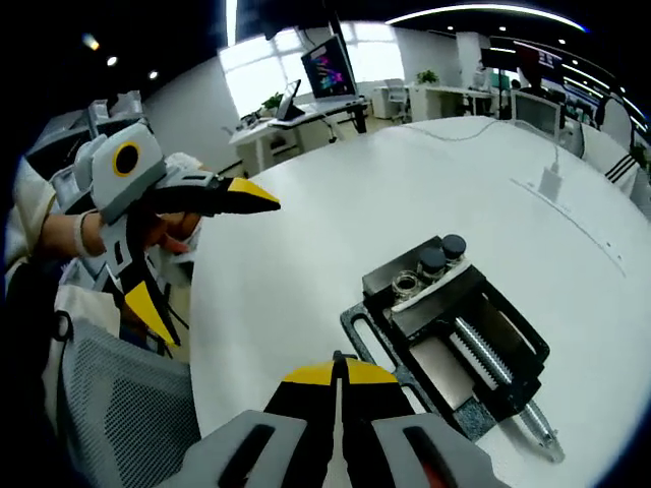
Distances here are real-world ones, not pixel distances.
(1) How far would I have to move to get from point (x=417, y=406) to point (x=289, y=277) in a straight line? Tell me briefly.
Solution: Around 18.7 cm, point to point.
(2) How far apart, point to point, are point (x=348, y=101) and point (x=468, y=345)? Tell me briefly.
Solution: I'd say 73.0 cm.
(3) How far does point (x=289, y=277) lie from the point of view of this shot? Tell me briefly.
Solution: Point (x=289, y=277) sits about 24.4 cm away.
